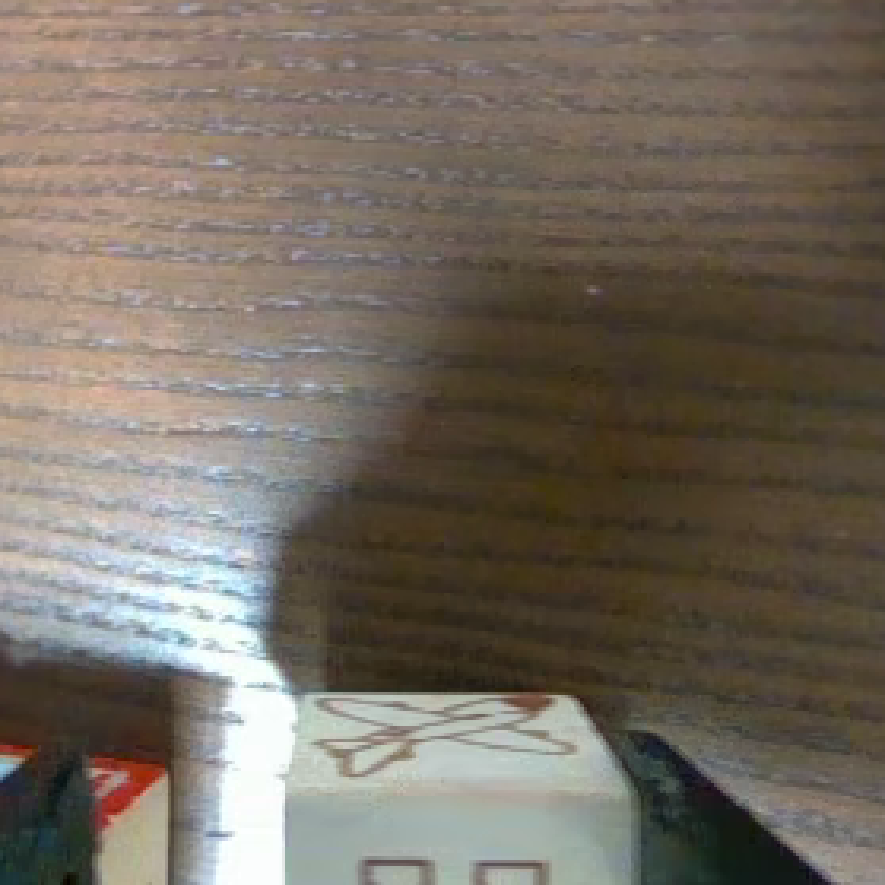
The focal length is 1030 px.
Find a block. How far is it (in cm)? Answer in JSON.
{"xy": [458, 791], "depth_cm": 8.4}
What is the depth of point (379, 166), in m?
0.120
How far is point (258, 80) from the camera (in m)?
0.123
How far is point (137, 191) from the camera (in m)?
0.126
